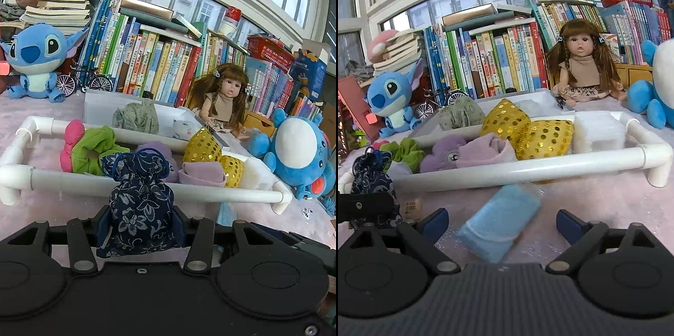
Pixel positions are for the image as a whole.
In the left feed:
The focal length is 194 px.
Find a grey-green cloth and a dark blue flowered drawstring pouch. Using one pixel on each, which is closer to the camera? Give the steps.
Grey-green cloth: at (135, 118), depth ≈ 33.6 cm
Dark blue flowered drawstring pouch: at (142, 204), depth ≈ 13.3 cm
Depths: 13.3 < 33.6
Closer to the camera: dark blue flowered drawstring pouch
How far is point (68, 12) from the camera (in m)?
0.363
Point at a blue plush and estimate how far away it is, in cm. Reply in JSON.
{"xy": [36, 61], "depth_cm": 32.3}
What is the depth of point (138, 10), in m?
0.438
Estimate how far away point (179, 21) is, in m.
0.471
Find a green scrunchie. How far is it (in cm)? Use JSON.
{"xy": [94, 150], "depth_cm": 22.0}
